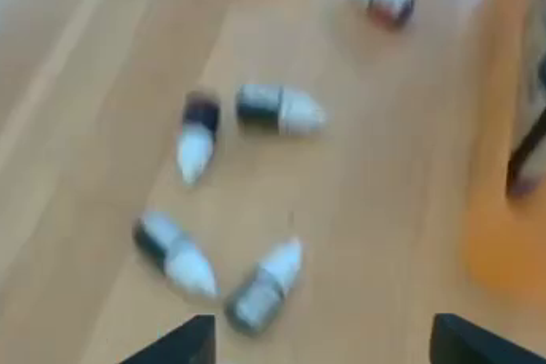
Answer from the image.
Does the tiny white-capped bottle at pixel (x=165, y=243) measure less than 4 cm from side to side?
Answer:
Yes.
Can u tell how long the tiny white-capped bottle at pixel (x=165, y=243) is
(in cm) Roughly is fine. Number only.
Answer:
5
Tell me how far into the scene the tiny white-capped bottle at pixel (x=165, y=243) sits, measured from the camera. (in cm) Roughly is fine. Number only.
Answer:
24
